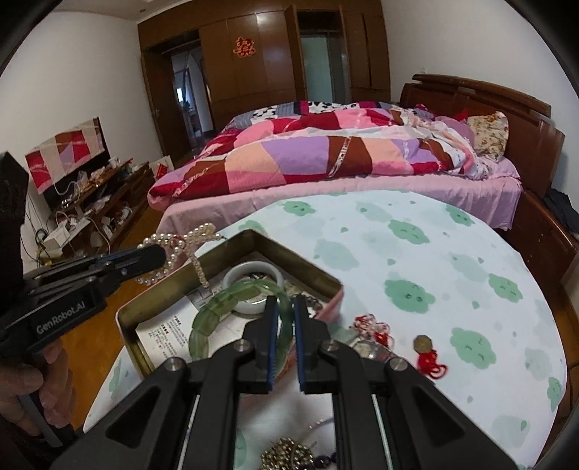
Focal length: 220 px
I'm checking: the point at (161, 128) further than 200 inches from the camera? No
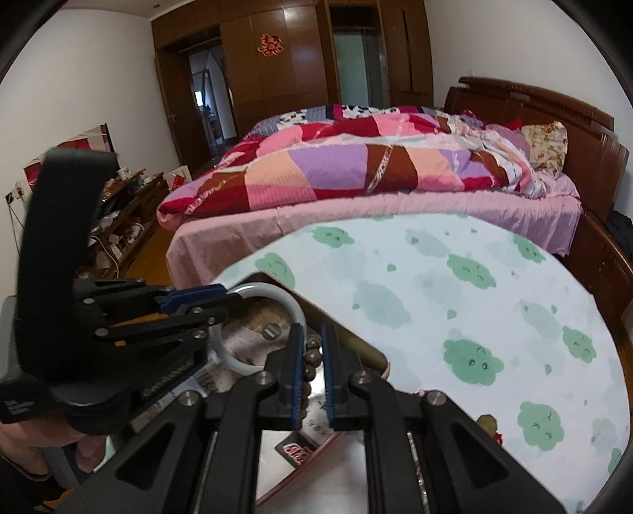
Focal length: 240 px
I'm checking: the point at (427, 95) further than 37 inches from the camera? Yes
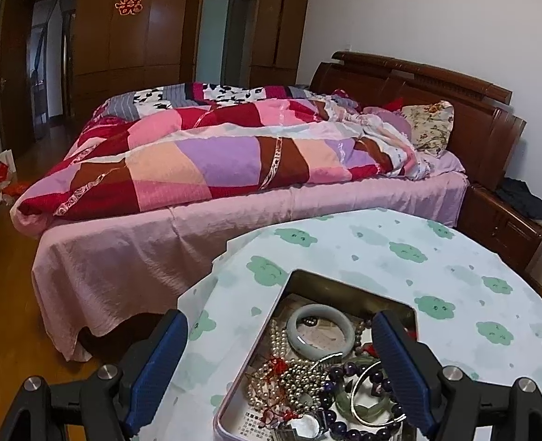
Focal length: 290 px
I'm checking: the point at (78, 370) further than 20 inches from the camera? Yes
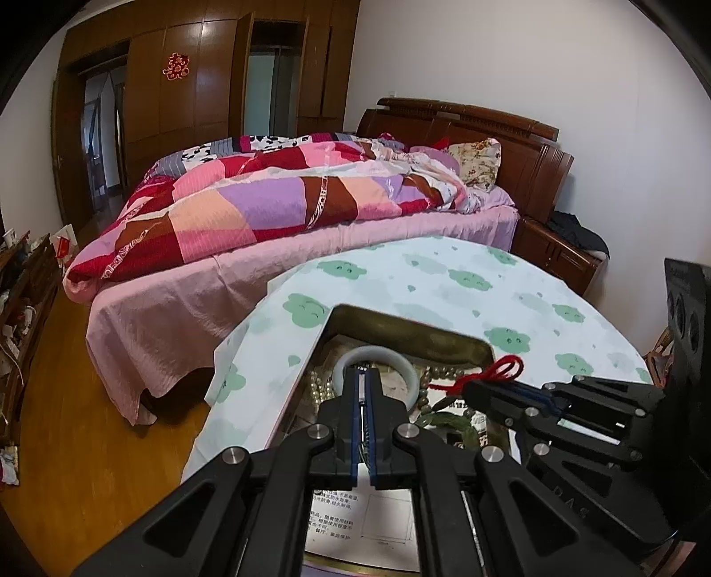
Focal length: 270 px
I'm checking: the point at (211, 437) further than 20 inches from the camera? No
